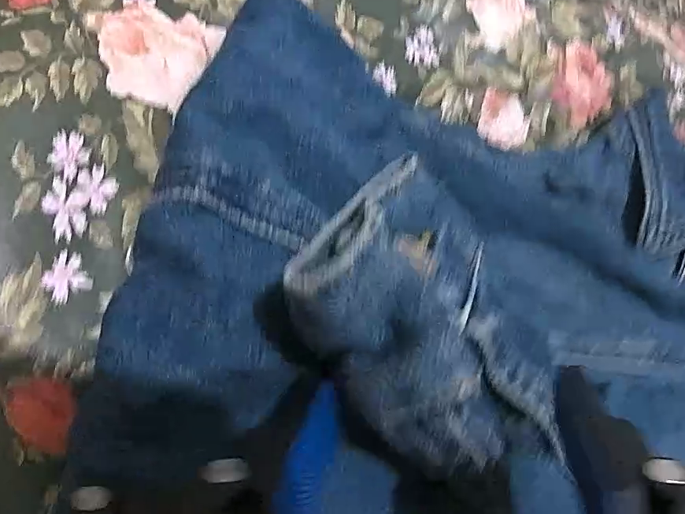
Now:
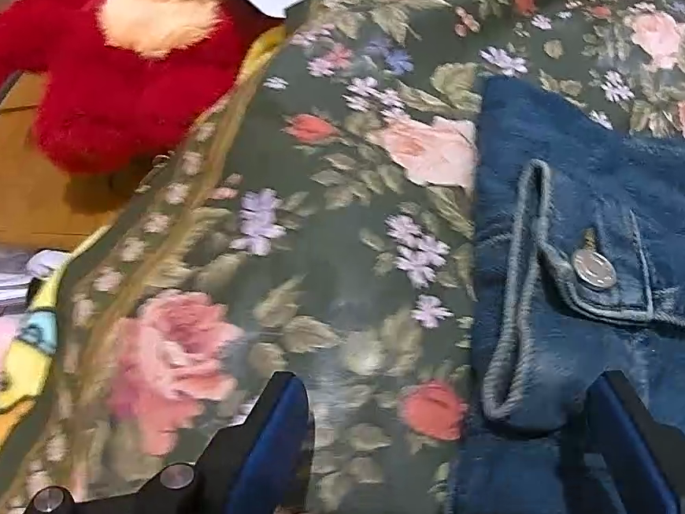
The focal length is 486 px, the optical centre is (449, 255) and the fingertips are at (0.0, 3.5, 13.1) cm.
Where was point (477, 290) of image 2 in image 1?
[134, 258]
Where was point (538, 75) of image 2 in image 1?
[337, 1]
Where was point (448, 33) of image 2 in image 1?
out of view
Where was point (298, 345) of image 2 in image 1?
out of view
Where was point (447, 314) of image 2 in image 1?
[85, 285]
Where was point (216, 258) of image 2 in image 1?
out of view
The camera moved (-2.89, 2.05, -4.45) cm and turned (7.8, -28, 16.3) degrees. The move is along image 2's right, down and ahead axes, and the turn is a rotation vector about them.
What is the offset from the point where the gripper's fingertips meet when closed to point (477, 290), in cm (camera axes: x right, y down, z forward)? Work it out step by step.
In image 1: (134, 258)
Lens distortion: too large to triangulate
Depth by eye ≈ 17.6 cm
Right of the camera = (x - centre x) × depth / focal length = (477 - 449) × 17.6 / 486 = 1.0 cm
Down from the camera = (y - centre y) × depth / focal length = (290 - 255) × 17.6 / 486 = 1.3 cm
Offset = (right, down, depth) - fingertips = (1.0, 1.3, 17.6) - (0.0, 3.5, 13.1) = (1.0, -2.2, 4.5) cm
If I closed now, would that point be between the fingertips? no
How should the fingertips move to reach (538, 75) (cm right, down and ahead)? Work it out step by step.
In image 1: (337, 1)
Lens distortion: too large to triangulate
Depth by eye ≈ 27.9 cm
Right of the camera ≈ 5.4 cm
Down from the camera ≈ -11.0 cm
Offset = (right, down, depth) - fingertips = (5.4, -11.0, 27.9) - (0.0, 3.5, 13.1) = (5.4, -14.5, 14.8) cm
If I closed now, would that point be between the fingertips? no
